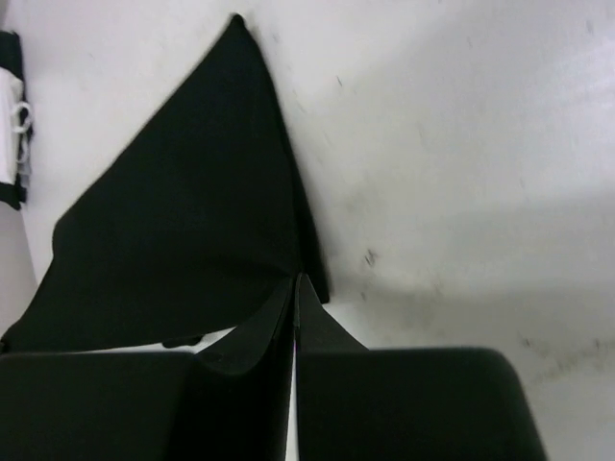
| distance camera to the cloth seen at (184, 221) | 25.1 cm |
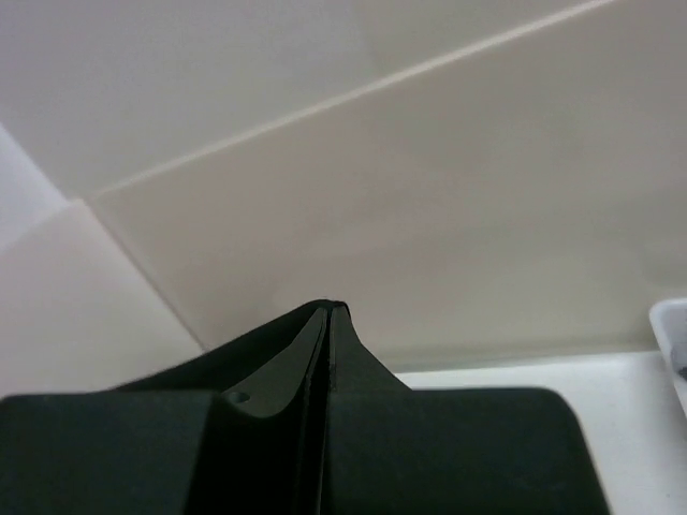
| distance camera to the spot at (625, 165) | 51.7 cm |
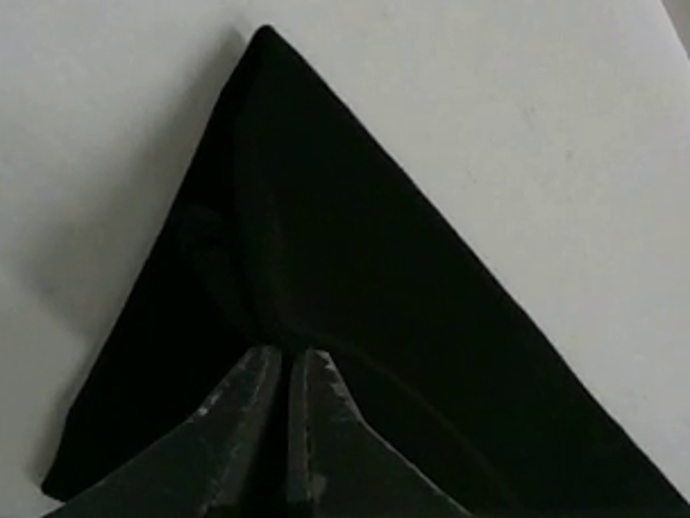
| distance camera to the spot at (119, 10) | 23.8 cm |
